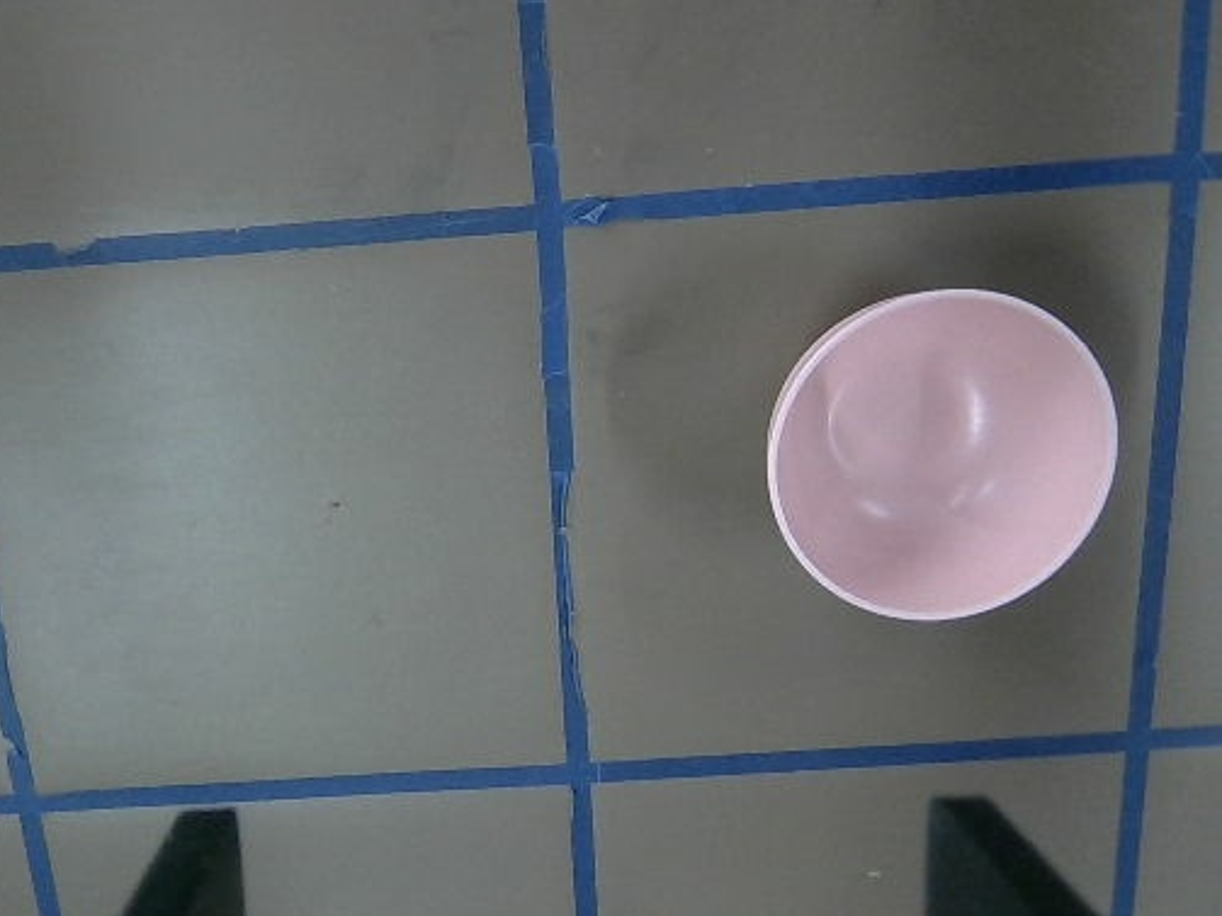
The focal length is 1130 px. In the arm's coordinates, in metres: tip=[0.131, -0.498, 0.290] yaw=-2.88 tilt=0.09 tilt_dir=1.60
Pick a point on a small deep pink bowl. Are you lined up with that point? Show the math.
Small deep pink bowl: at (943, 433)
Spot straight below the gripper: (544, 426)
Offset right in the picture ≈ 0.156 m
Offset up in the picture ≈ -0.005 m
Picture right, in the arm's axes = (cos(yaw), sin(yaw)) = (cos(-2.88), sin(-2.88)) = (-0.966, -0.259)
Picture up, in the arm's axes = (-sin(yaw), cos(yaw)) = (0.259, -0.966)
Move = offset right × picture right + offset up × picture up = 0.156 × (-0.966, -0.259) + (-0.005) × (0.259, -0.966) = (-0.152, -0.036) m
Goal = tip + move = (0.131, -0.498) + (-0.152, -0.036) = (-0.021, -0.534) m
Length of the move = √((-0.152)² + (-0.036)²) = 0.156 m
Lined up (within 0.02 m)? 0.156 ≥ 0.02, so no
